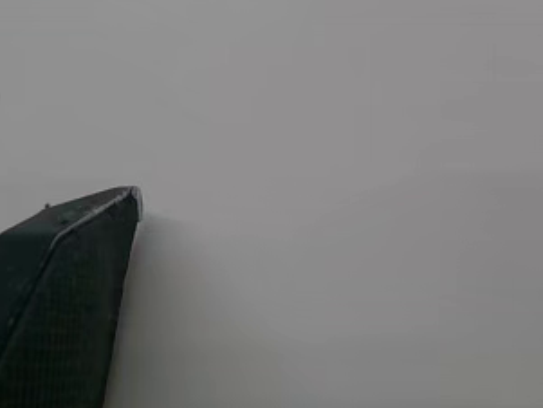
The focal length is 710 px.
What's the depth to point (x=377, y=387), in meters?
0.093

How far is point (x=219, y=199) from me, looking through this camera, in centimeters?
11.1

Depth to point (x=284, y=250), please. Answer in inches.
4.2

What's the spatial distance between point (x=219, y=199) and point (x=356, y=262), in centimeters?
2.3

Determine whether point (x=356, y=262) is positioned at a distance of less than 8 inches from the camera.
Yep

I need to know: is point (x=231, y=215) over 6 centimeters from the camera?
Yep

